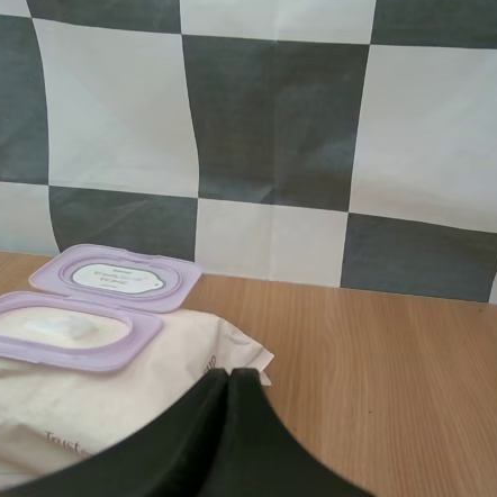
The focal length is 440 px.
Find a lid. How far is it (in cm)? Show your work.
Pixel: (102, 274)
Opposite edges: (45, 264), (189, 290)
Apparent span = √((189 - 45)² + (290 - 264)²) = 146 px
Physical span ≈ 10.9 cm
Distance from the camera = focal length · physical span / apparent span = 440 · 10.9 / 146 = 32.8 cm
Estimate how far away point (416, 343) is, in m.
0.386
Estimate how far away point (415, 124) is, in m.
0.382
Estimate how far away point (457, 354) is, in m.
0.377
